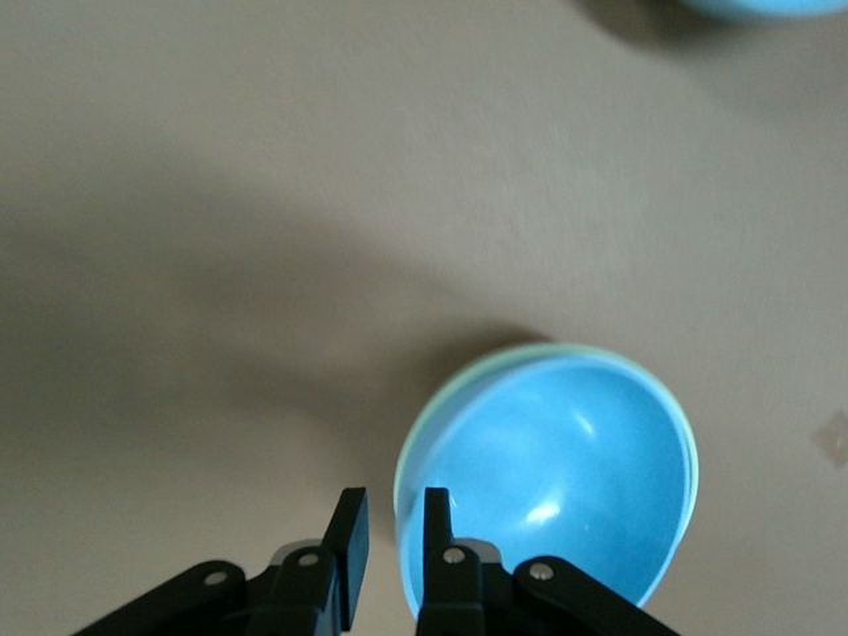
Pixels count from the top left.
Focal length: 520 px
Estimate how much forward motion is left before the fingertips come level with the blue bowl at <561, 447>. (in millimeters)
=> 89
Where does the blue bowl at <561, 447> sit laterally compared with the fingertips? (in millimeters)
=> right by 76
